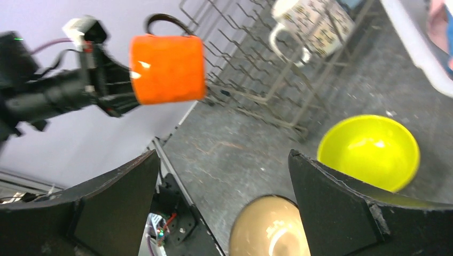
### Answer right or left: where is the orange mug relative to the lime-green bowl at 368,149 in the photo?
left

### Down or up in the picture: which way must the lime-green bowl at 368,149 go to end up at the orange mug?
up

